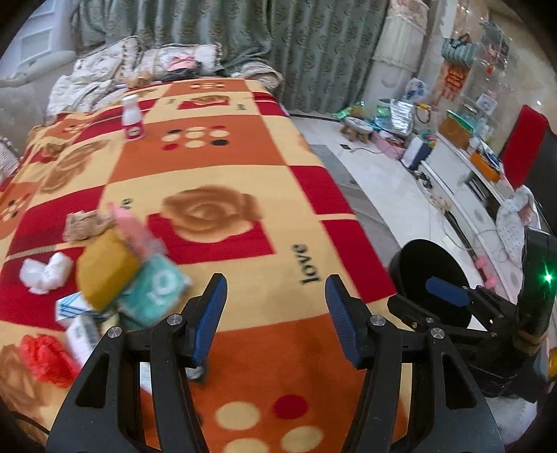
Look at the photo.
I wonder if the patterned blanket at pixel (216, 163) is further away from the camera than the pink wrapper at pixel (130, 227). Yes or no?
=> yes
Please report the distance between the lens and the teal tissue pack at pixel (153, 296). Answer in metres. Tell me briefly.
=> Roughly 0.172 metres.
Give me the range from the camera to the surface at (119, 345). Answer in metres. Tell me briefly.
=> Roughly 0.055 metres from the viewpoint.
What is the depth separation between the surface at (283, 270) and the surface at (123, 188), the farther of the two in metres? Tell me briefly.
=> That's about 0.043 metres.
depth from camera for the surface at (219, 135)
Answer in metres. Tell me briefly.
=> Maybe 0.421 metres.
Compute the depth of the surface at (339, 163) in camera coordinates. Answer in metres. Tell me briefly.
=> The camera is 1.370 metres from the surface at (339, 163).
